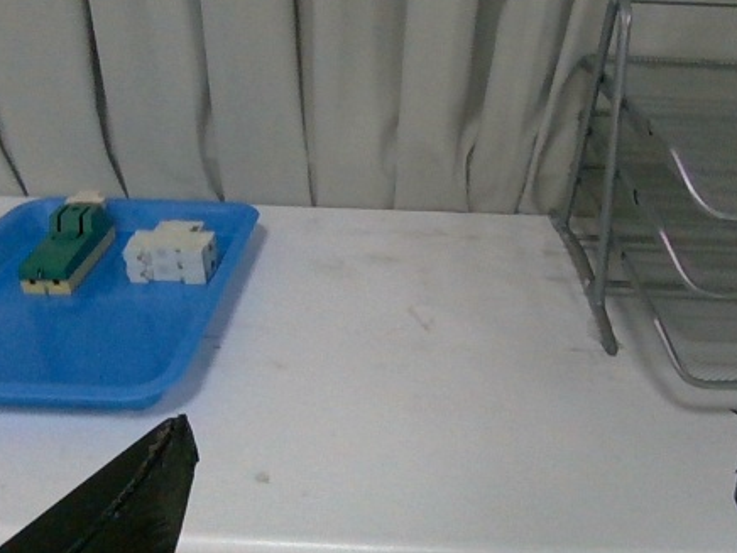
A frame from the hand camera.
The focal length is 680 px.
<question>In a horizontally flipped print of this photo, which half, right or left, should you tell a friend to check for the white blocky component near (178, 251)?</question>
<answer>Right</answer>
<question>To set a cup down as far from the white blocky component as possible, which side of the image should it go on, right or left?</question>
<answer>Right</answer>
